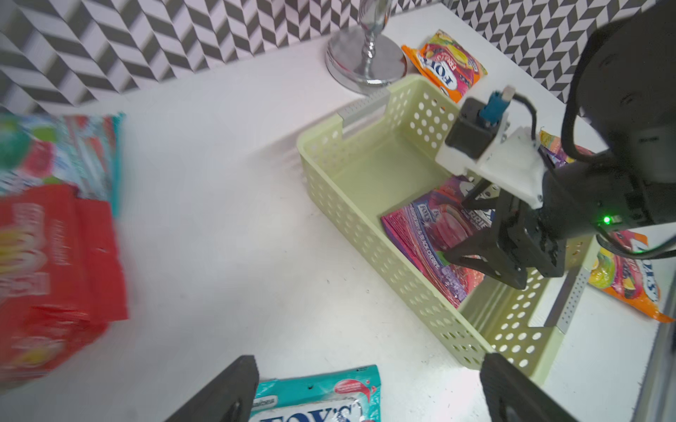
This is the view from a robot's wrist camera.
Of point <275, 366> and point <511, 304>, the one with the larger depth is point <511, 304>.
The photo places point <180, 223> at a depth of 10.7 in.
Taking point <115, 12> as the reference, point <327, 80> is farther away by 5.9 in.
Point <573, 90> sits 5.1 in from the camera.
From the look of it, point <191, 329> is 9.1 in from the camera.
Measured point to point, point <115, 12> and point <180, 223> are 9.7 in apart.
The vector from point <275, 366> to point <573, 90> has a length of 11.8 in.
